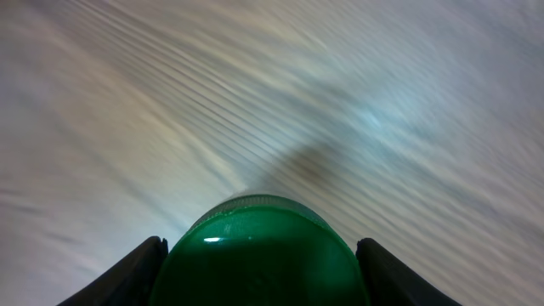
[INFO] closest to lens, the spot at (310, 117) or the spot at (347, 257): The spot at (347, 257).
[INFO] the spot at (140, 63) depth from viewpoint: 24.9 centimeters.
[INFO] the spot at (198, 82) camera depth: 24.1 centimeters.
